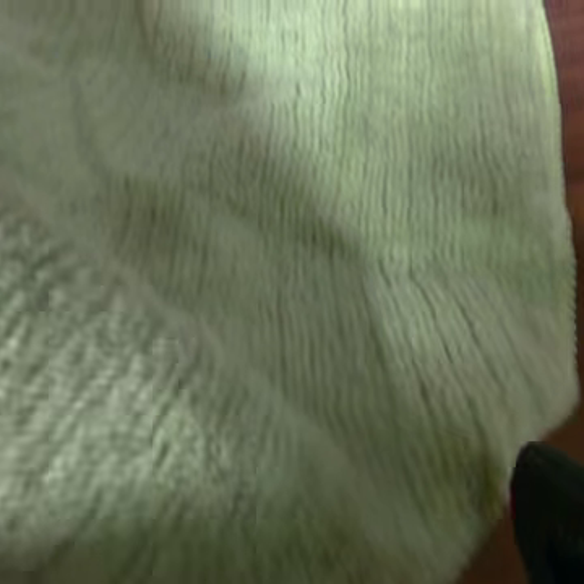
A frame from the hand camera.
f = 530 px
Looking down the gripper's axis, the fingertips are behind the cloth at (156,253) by 7 cm.
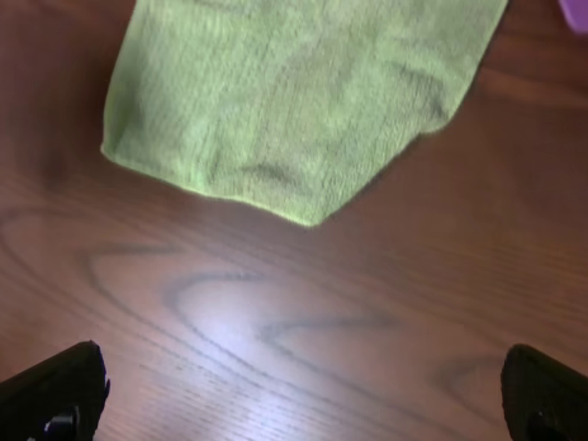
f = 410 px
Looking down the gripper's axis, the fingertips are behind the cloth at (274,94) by 28 cm.
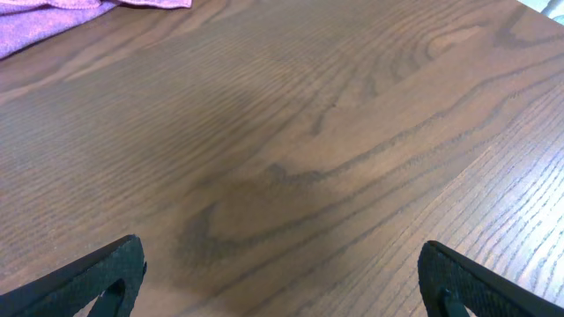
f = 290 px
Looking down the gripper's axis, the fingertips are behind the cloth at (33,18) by 23 cm.
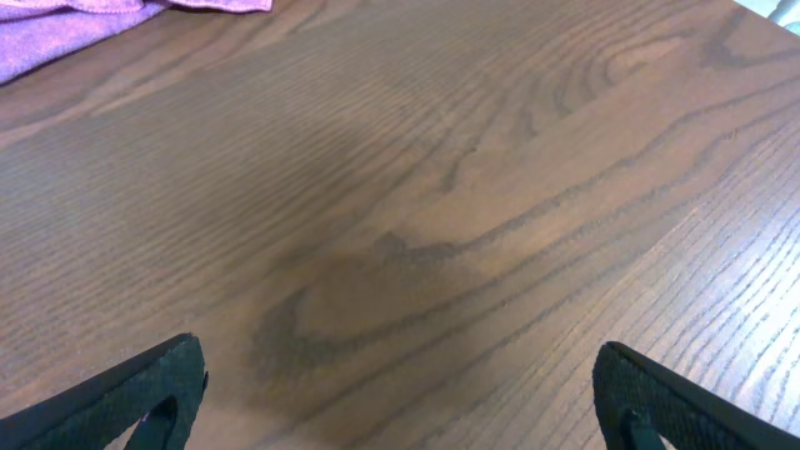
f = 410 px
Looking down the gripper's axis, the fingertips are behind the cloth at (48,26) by 23 cm.
